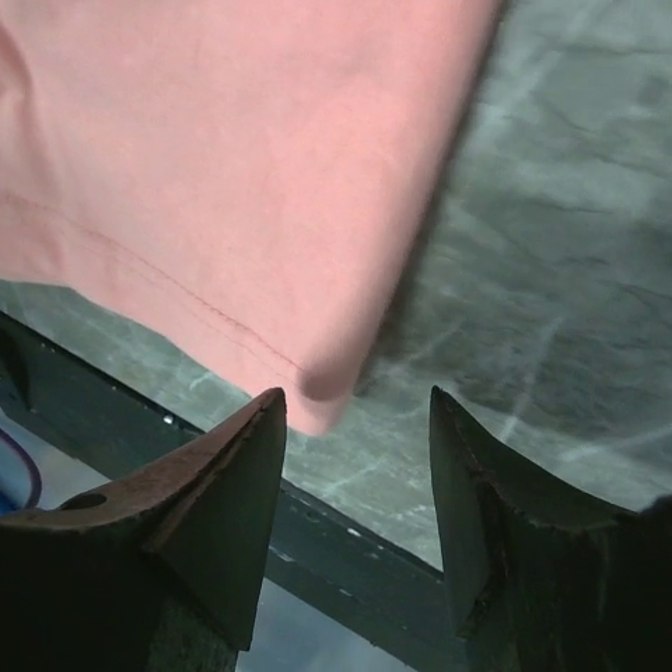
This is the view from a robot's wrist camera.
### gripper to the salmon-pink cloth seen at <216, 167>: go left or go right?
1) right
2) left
2) left

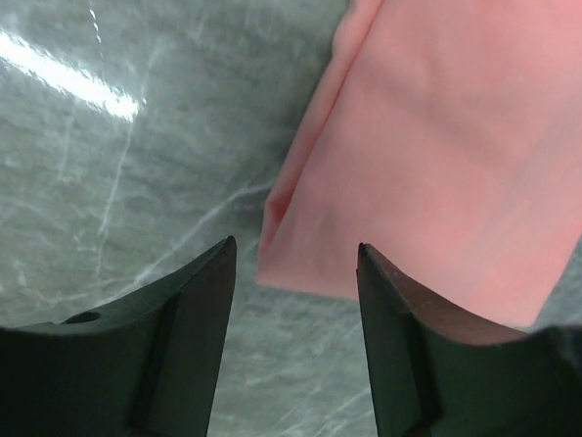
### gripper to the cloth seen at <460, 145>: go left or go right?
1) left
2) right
2) right

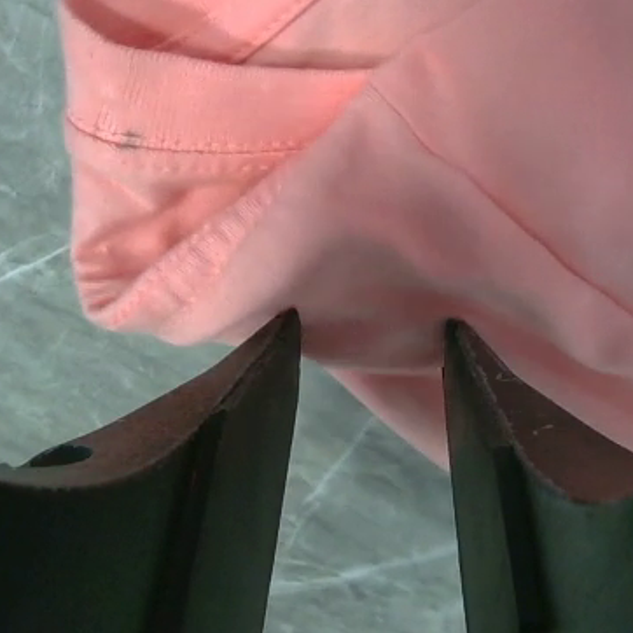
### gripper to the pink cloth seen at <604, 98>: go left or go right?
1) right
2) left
1) right

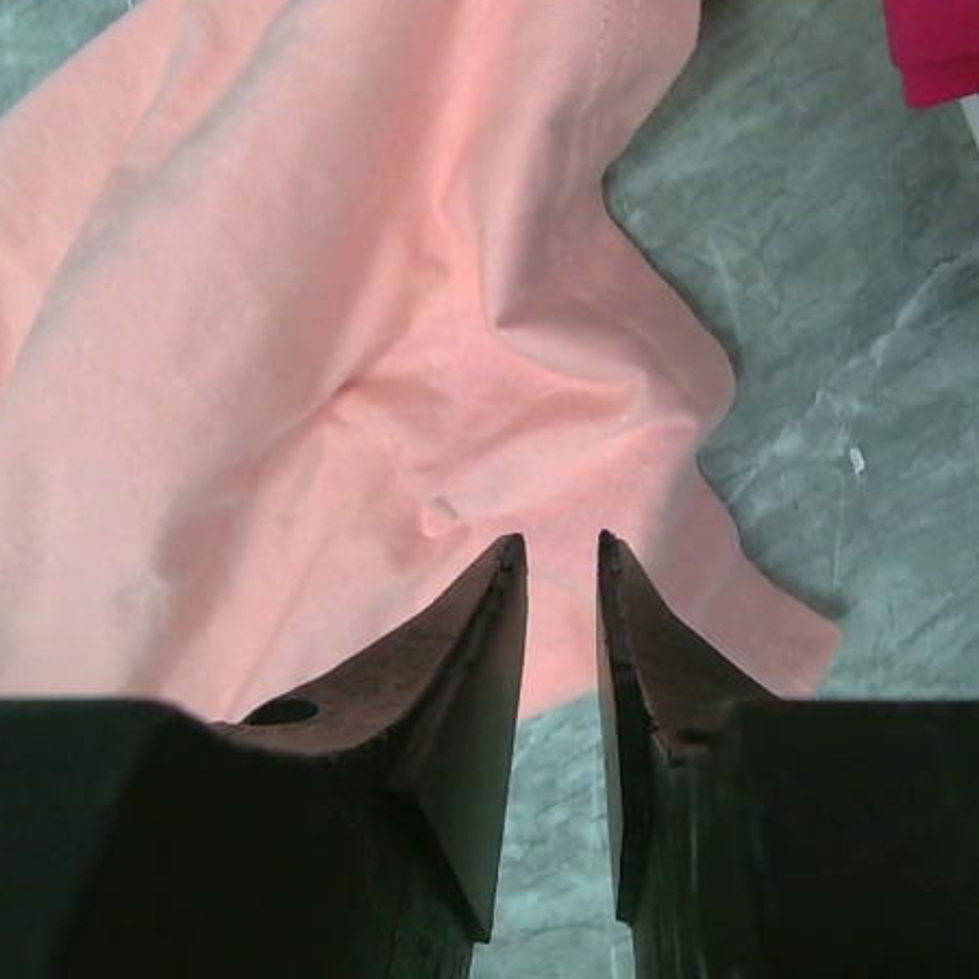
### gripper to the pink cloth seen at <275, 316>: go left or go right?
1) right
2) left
2) left

